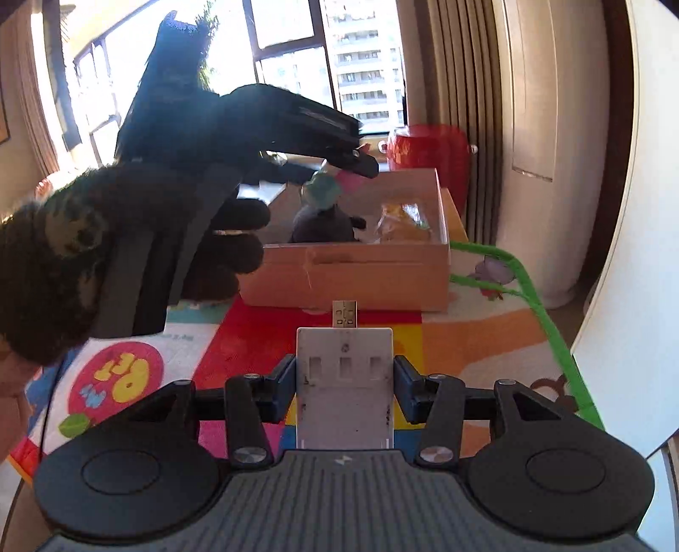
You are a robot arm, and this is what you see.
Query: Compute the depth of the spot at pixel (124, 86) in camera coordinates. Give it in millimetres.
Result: 2422 millimeters
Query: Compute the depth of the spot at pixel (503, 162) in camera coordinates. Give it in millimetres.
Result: 846 millimeters
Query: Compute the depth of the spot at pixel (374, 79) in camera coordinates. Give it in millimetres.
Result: 2354 millimeters
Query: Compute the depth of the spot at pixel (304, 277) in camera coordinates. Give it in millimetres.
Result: 273 millimeters
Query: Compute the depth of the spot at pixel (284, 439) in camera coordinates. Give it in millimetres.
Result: 192 millimeters
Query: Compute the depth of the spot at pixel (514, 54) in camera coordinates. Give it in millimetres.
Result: 581 millimeters
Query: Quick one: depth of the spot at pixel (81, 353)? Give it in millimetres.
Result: 279 millimeters
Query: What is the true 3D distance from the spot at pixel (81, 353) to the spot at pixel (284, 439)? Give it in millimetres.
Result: 295 millimeters
